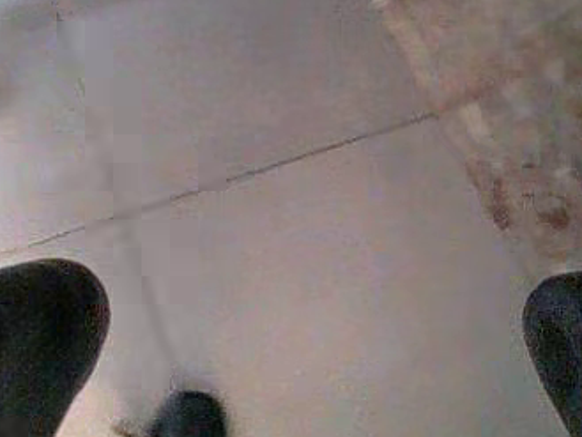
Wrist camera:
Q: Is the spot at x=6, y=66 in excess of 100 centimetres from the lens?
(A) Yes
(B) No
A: (B) No
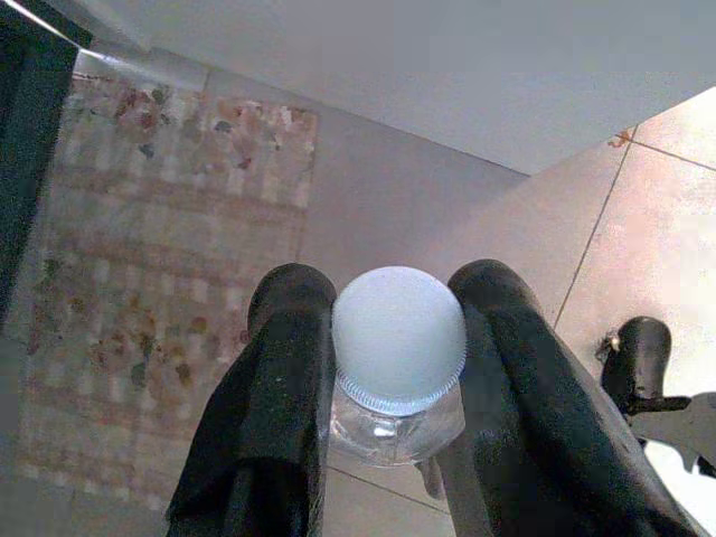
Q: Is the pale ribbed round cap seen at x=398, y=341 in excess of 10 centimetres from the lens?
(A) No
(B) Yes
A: (A) No
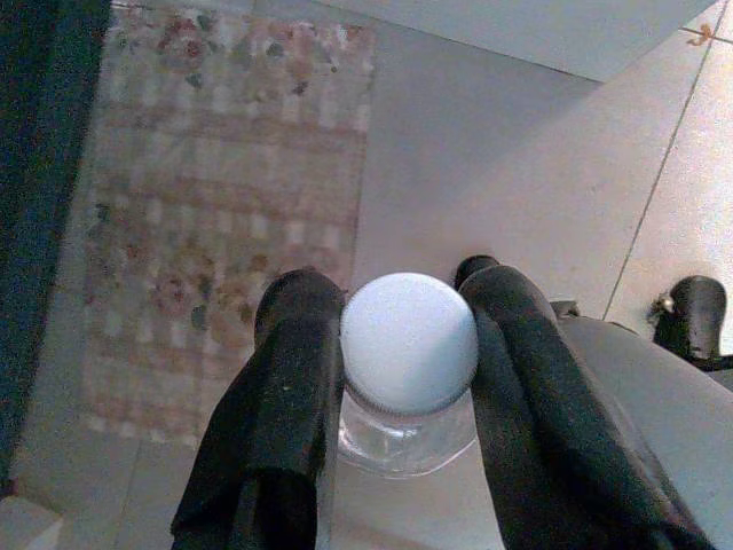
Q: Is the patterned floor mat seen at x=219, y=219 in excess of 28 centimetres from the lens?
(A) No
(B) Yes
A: (B) Yes
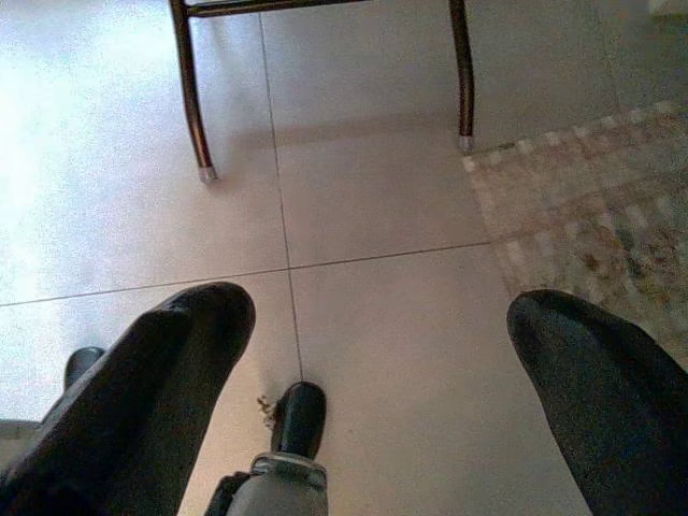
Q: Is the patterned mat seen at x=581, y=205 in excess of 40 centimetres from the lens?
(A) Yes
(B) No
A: (A) Yes
